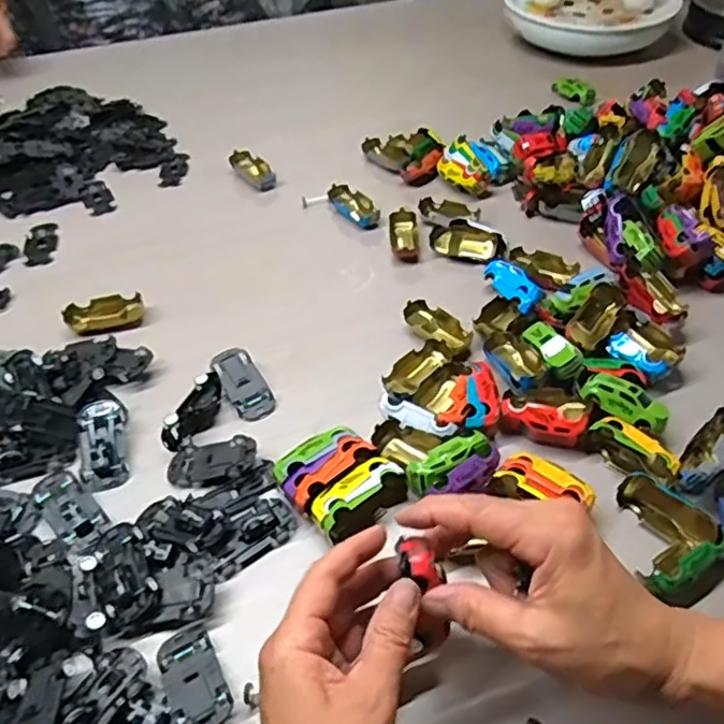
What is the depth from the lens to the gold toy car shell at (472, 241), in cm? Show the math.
Edge pixels: (430, 232), (506, 250)
Actual span parallel to the image plane: about 7.5 cm
Span in pixels = sqrt((506 - 430)^2 + (250 - 232)^2) = 78 px
Focal length: about 650 px
Distance = focal length * actual span / span in pixels = 650 * 7.5 / 78 = 62.5 cm
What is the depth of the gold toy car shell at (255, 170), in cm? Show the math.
Edge pixels: (232, 152), (275, 187)
Actual span parallel to the image plane: about 6.2 cm
Span in pixels = sqrt((275 - 232)^2 + (187 - 152)^2) = 55 px
Distance = focal length * actual span / span in pixels = 650 * 6.2 / 55 = 73.3 cm
